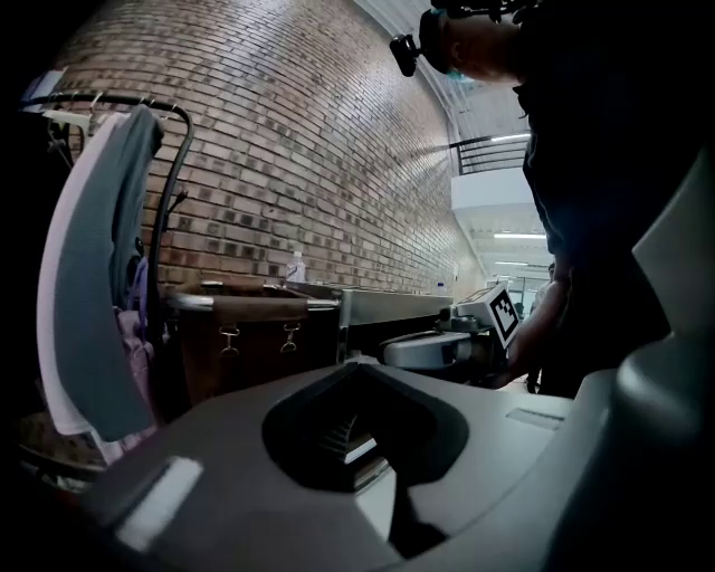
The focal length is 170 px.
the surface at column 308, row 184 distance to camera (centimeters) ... 74.6
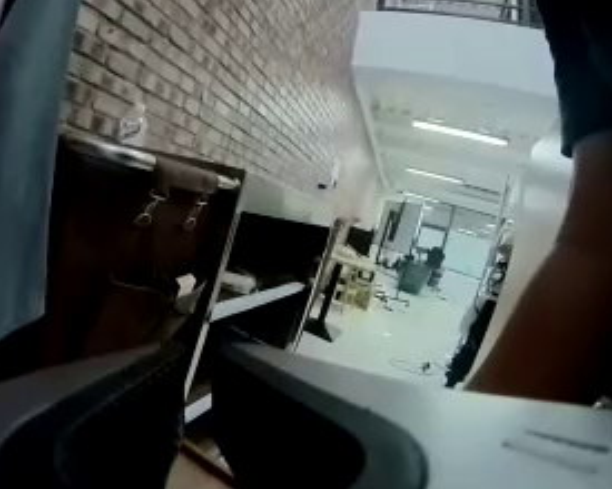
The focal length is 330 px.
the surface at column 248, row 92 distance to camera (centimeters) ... 141.7
